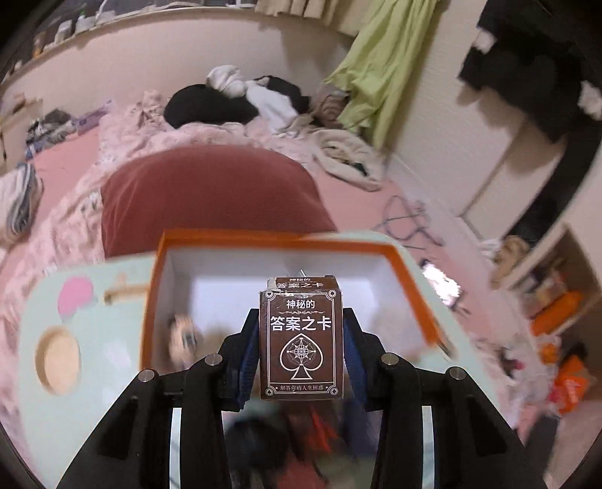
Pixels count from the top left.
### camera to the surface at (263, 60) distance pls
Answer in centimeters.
87.7 centimeters.

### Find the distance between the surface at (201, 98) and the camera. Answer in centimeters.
69.8 centimeters.

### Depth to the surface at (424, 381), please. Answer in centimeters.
6.3 centimeters.

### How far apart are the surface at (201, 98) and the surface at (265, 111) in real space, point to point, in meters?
0.274 meters.

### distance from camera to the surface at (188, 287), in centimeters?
22.9 centimeters.

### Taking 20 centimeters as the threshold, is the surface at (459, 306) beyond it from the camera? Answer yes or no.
Yes.

